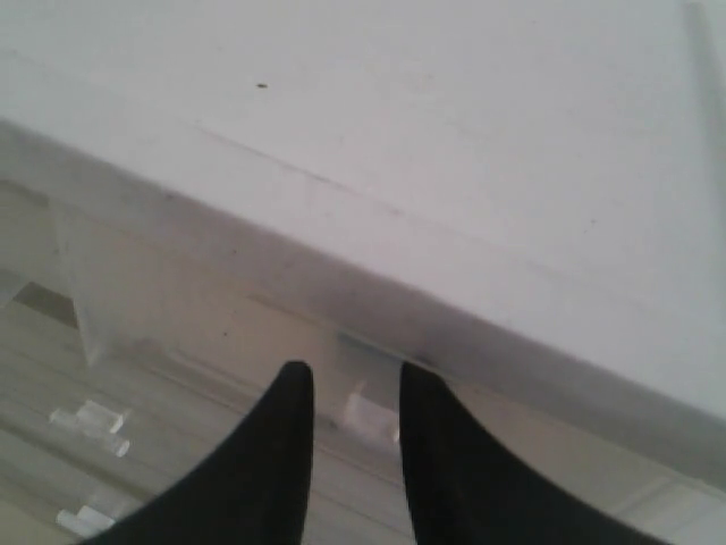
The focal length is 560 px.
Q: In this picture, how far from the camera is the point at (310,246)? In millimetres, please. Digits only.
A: 102
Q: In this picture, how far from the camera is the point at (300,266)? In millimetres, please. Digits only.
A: 104
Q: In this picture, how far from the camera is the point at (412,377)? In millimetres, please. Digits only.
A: 106
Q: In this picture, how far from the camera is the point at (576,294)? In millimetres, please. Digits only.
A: 106
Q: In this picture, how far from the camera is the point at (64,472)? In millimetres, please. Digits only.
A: 219
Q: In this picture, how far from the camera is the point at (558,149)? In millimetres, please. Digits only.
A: 153
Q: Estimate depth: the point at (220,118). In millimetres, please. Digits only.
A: 131
